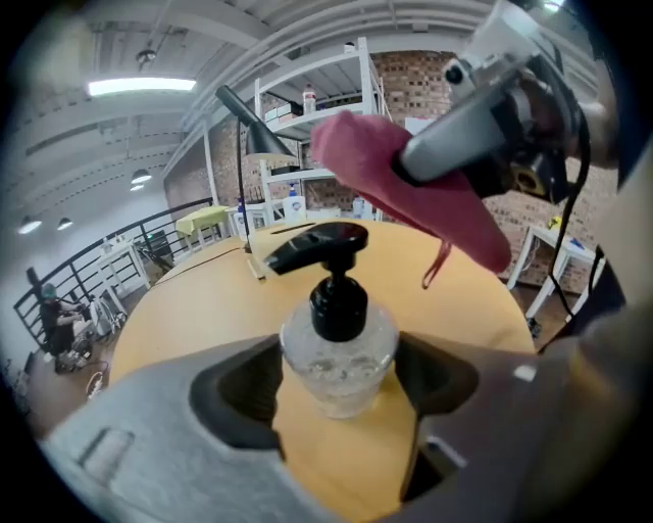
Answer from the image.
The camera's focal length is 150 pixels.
[request] The soap dispenser at column 342, row 347 is how far from the camera (m)?
[reply] 0.097
[request] Check whether the distance from the camera to the spot at column 267, row 215 is below 0.57 meters.
[reply] Nope
[request] Depth estimate for the spot at column 273, row 126, please. (Unit: m)
[reply] 0.947
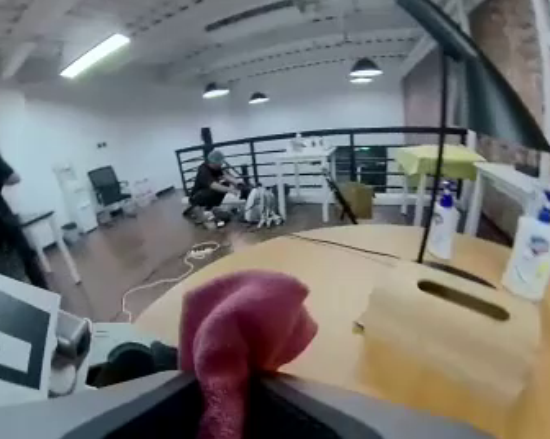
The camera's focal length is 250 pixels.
[request] The cloth at column 239, row 316 is how far from the camera (m)?
[reply] 0.093
[request] Check whether the distance from the camera to the spot at column 84, row 361 is below 0.05 meters.
[reply] Nope
[request] Depth estimate for the spot at column 133, row 207, please. (Unit: m)
[reply] 4.104
